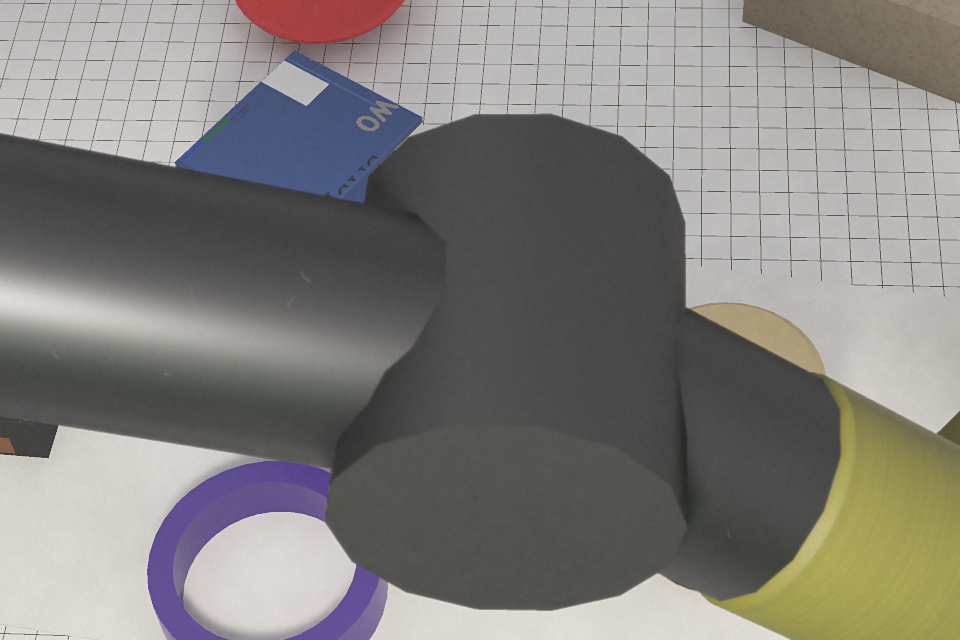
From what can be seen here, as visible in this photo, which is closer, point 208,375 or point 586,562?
point 208,375

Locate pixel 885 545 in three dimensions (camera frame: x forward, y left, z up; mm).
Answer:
(448, -91, -51)

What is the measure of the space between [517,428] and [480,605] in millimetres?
72

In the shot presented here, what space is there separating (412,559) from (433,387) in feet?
0.169

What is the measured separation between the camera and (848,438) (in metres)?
0.449

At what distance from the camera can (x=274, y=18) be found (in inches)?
40.92

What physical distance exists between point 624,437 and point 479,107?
0.621 m

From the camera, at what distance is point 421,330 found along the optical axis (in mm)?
407

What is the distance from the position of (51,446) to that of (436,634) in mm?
198

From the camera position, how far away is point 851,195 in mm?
953

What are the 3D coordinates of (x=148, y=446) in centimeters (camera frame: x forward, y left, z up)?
(88.8, 14.7, -5.6)

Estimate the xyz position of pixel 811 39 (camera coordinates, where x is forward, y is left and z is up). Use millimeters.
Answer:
(1007, -167, 141)

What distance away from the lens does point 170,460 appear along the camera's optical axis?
883 mm

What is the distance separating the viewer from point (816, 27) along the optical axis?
0.999m

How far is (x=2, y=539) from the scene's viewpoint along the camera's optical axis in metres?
0.863

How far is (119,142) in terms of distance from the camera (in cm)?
100.1

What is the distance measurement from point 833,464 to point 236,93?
62.5 cm

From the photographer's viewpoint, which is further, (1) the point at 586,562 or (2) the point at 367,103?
(2) the point at 367,103

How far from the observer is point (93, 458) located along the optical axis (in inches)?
34.88

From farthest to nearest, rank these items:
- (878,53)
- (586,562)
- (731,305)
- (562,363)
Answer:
(878,53)
(731,305)
(586,562)
(562,363)

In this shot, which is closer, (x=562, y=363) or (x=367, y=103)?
(x=562, y=363)

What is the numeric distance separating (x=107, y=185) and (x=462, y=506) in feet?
0.318

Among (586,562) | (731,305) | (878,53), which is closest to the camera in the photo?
(586,562)
